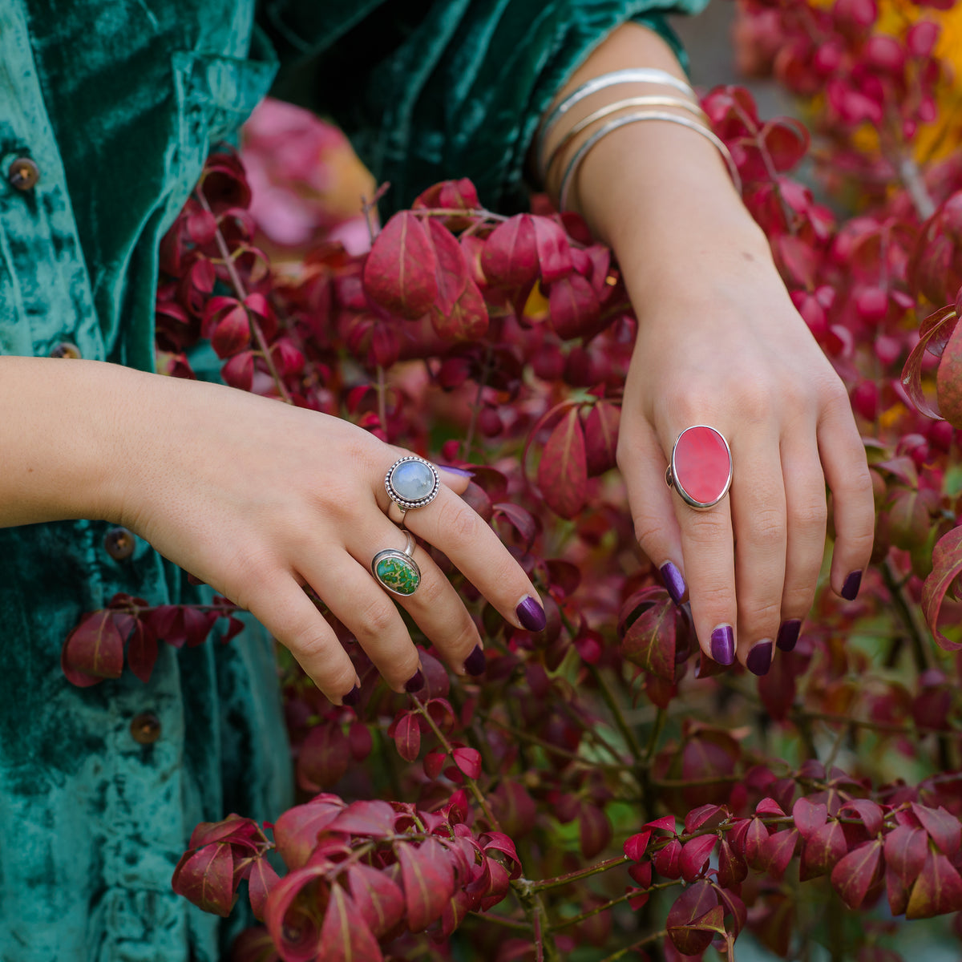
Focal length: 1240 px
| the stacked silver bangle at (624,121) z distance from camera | 19.3 in |
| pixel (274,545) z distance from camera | 14.8 in |
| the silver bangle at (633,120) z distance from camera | 19.2 in |
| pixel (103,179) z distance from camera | 18.2 in |
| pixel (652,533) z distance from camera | 16.3 in |
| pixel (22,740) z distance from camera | 17.4 in |
